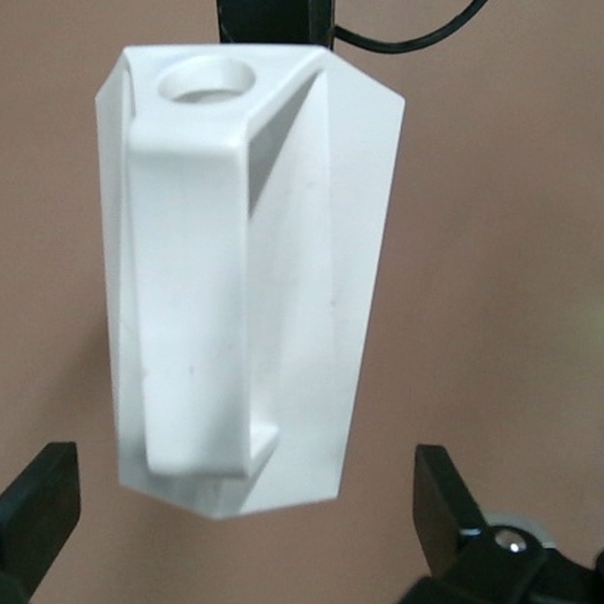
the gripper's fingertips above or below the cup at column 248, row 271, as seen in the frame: below
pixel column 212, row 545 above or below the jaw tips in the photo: below
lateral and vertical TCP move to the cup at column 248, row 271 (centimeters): right by 0, up by 6
